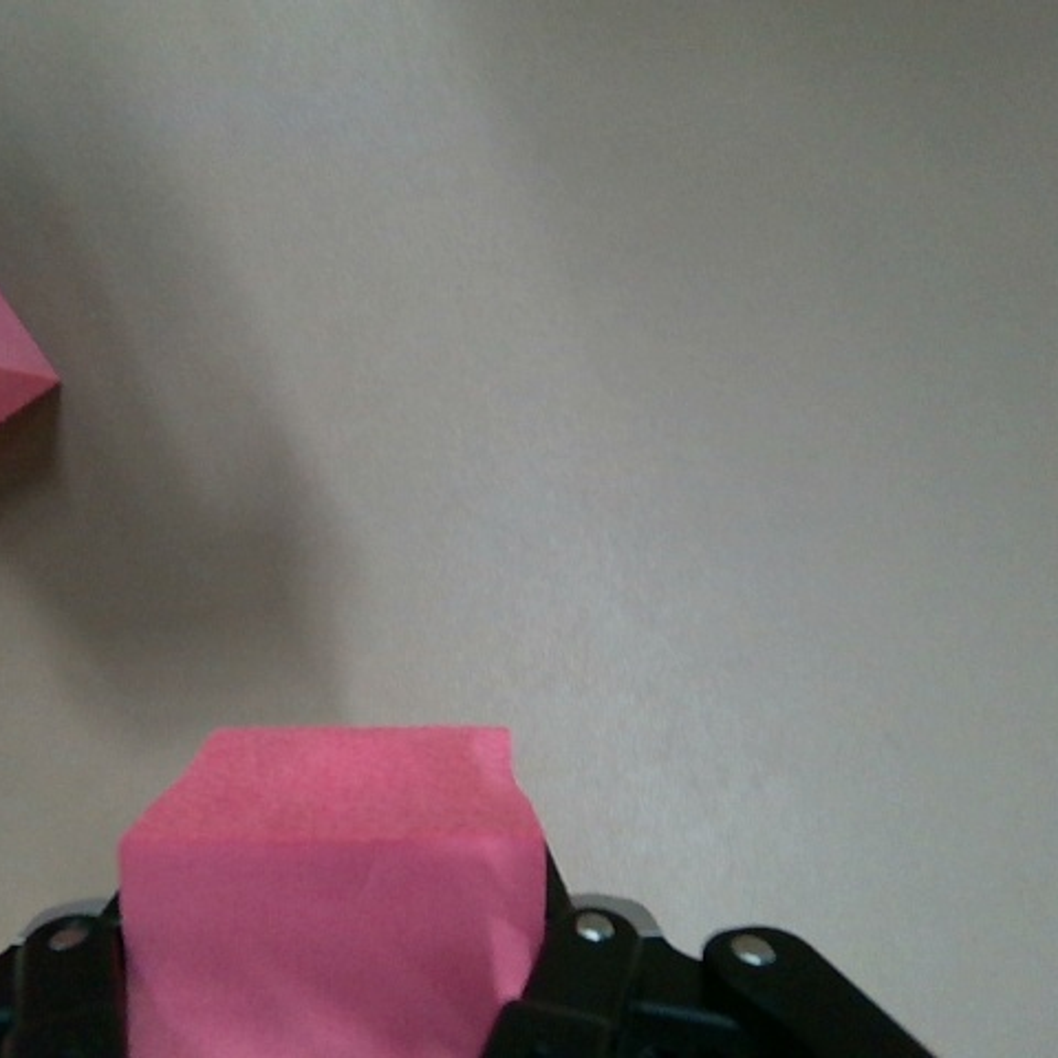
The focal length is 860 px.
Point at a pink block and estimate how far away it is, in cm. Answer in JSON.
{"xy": [333, 887], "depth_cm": 11.7}
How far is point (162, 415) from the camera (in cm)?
25.2
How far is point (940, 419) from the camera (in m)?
0.27
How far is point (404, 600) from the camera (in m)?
0.26
